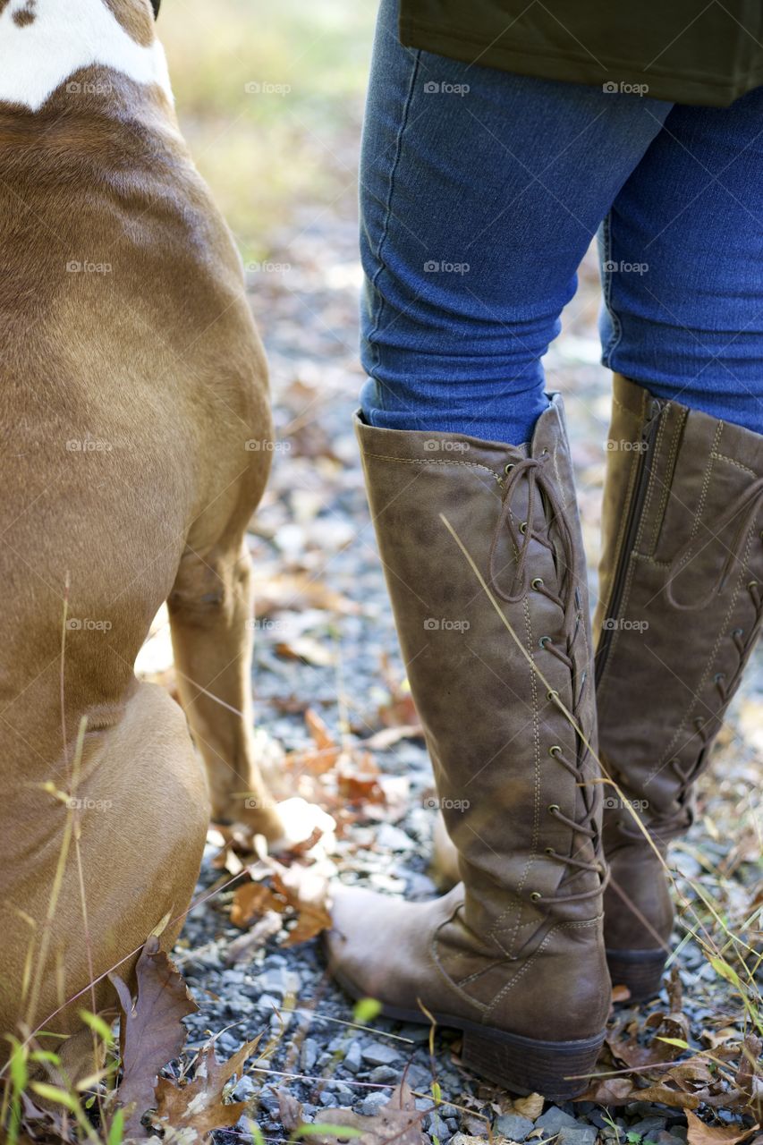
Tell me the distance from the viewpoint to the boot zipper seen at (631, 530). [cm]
approx. 106.8 cm
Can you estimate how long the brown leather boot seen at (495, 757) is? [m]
approx. 0.409 m
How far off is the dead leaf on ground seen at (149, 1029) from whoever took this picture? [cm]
approx. 96.5 cm
